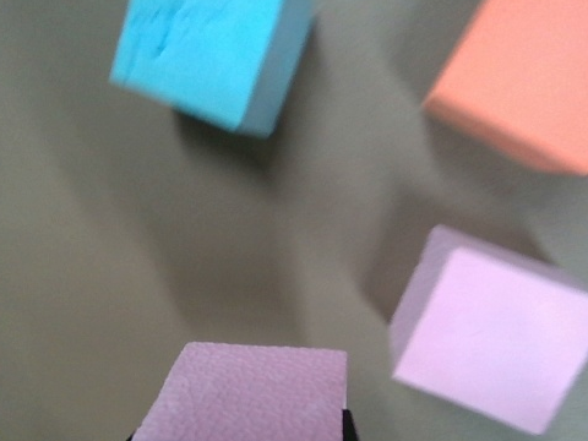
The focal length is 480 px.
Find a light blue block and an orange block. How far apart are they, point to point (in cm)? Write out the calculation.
Light blue block: pixel (210, 43), depth: about 18.2 cm
Orange block: pixel (559, 60), depth: about 15.8 cm
Gap across the image: about 12.2 cm
Depth gap = 18.2 - 15.8 = 2.4 cm
Straight-line distance = sqrt(gap across the image^2 + depth gap^2) = sqrt(12.2^2 + 2.4^2) = 12.4 cm
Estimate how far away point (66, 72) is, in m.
0.258
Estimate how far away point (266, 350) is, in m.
0.173
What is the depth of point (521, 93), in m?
0.162
